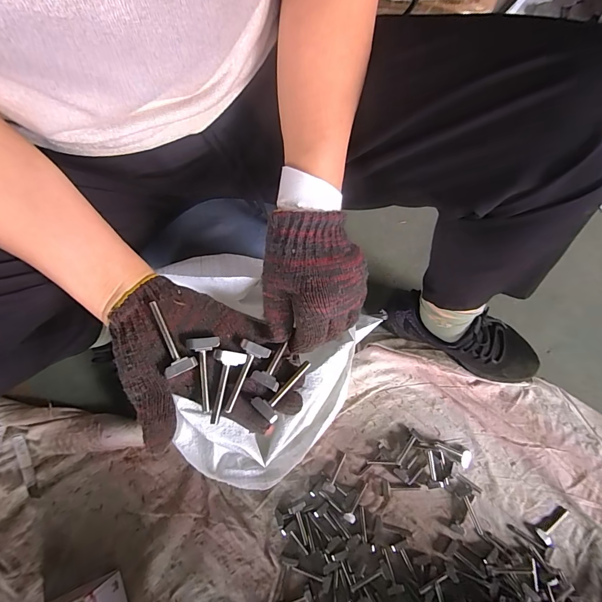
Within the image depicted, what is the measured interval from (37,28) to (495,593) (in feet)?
2.493

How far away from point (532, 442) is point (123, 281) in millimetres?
614

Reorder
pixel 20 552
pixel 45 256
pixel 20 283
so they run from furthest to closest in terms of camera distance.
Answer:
pixel 20 552 > pixel 20 283 > pixel 45 256

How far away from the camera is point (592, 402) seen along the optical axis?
0.595 meters

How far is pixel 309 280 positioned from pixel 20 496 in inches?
24.77

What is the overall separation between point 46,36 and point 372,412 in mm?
569

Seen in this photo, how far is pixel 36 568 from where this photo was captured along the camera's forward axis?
22.13 inches

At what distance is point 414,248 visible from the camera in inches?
25.34

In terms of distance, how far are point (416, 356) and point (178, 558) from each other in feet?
1.575

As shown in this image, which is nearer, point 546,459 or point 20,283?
point 20,283

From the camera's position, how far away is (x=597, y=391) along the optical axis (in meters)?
0.599

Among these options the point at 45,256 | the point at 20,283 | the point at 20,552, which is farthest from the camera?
the point at 20,552

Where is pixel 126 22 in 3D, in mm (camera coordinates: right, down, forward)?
(-83, -134, 175)

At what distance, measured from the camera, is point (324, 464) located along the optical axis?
0.578 metres

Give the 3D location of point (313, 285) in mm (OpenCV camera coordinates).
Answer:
(9, -12, 277)

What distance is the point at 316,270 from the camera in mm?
278

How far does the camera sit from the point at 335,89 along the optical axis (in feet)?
0.927

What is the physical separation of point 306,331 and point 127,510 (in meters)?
0.488

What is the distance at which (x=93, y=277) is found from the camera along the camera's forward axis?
284 mm

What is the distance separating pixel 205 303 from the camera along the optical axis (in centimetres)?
31.1

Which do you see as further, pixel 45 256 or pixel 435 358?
pixel 435 358

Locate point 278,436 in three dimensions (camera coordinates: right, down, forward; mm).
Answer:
(-24, 140, 378)

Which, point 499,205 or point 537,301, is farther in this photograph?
point 537,301
